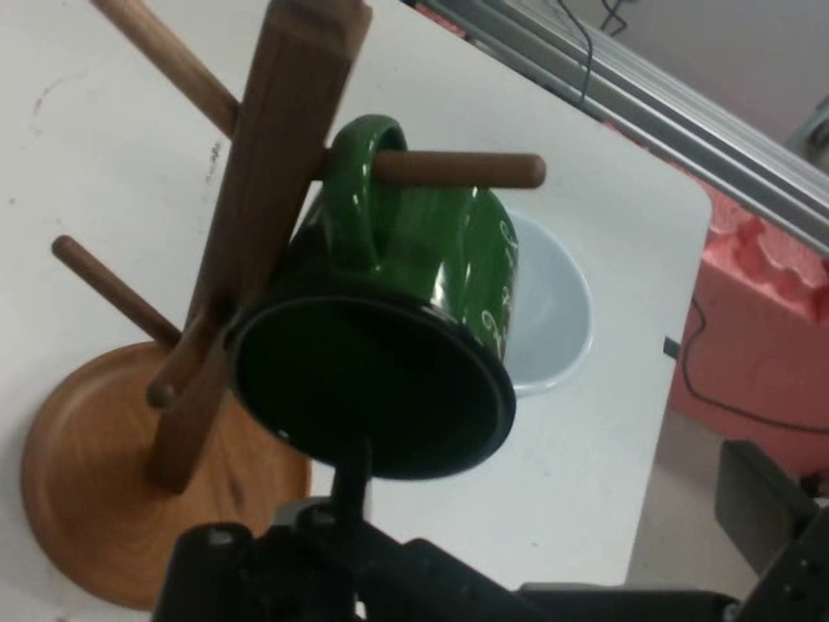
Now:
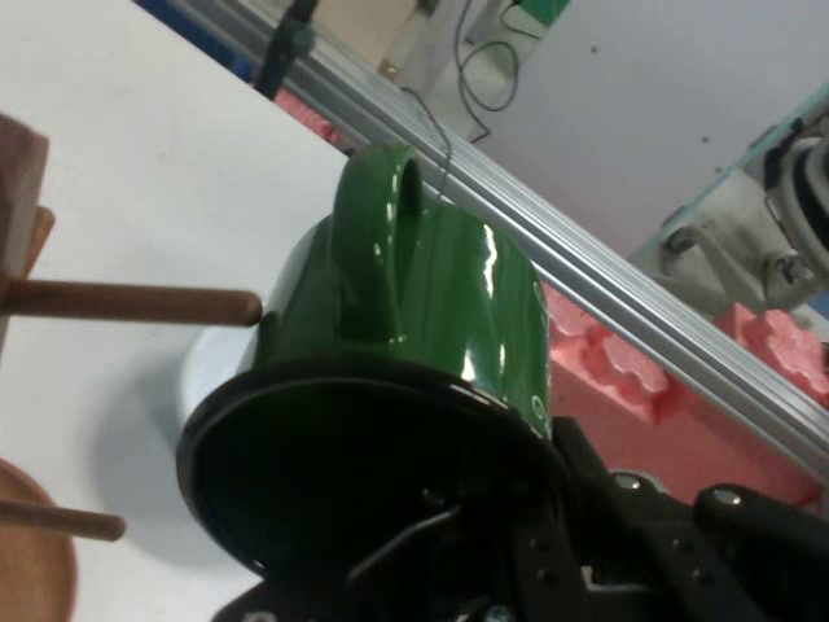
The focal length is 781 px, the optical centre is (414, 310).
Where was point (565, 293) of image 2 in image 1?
[719, 187]
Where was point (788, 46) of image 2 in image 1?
out of view
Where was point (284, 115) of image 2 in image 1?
[431, 24]
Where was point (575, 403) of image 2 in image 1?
[729, 304]
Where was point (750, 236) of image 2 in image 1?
out of view
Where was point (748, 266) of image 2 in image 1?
out of view
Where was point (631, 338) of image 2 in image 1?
[792, 230]
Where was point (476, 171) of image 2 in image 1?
[620, 66]
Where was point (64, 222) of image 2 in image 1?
hidden
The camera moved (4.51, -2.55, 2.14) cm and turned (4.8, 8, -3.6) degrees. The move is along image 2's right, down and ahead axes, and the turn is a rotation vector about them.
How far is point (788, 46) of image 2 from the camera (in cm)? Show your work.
Same point in image 1: out of view, so can't triangulate
Depth ≈ 86.2 cm
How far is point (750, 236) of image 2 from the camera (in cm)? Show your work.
Same point in image 1: out of view, so can't triangulate
Depth ≈ 217.9 cm
